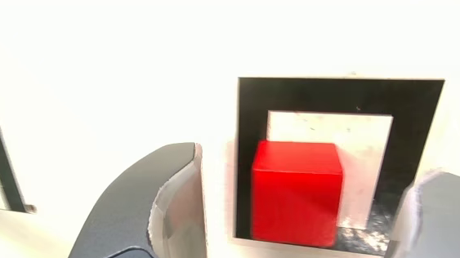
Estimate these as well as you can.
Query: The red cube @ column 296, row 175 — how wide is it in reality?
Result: 4.0 centimetres
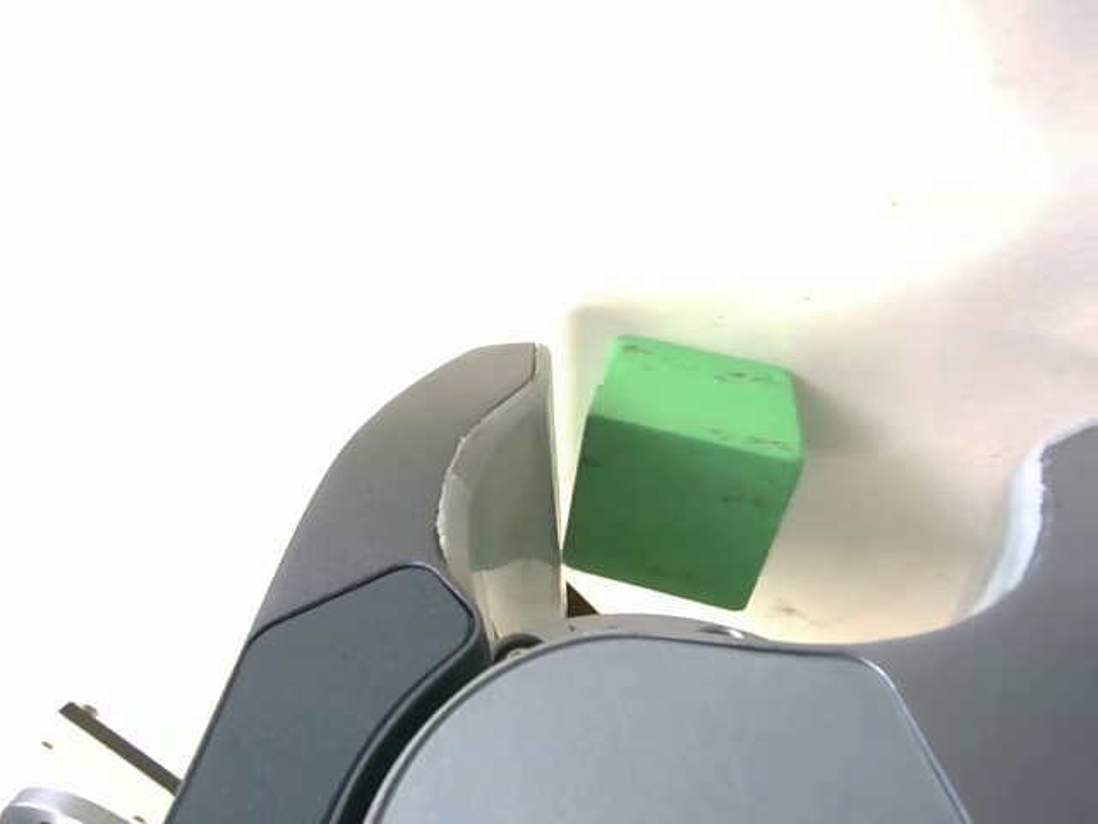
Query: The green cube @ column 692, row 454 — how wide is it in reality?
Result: 3.9 centimetres
